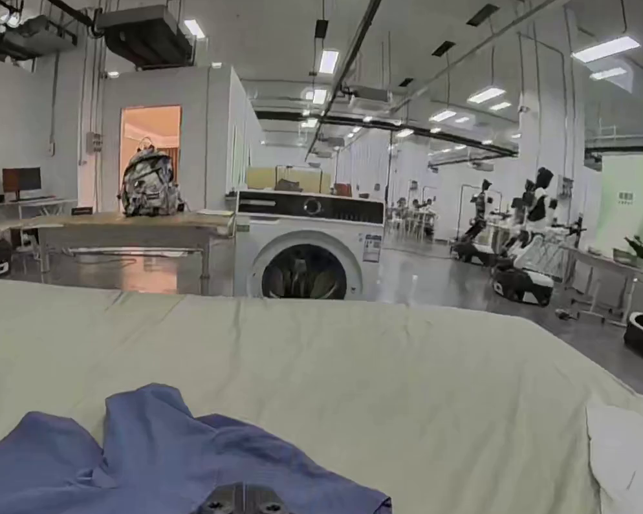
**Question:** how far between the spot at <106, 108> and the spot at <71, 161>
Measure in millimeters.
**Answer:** Around 1336 millimeters

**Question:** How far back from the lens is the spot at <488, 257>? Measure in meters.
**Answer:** Around 6.164 meters

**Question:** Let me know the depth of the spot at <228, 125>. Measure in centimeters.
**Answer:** Around 618.8 centimeters

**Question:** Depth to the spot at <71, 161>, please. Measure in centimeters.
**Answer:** Around 504.1 centimeters

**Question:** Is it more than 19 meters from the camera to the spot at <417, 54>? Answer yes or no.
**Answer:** No

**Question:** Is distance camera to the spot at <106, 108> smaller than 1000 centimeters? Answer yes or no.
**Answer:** Yes

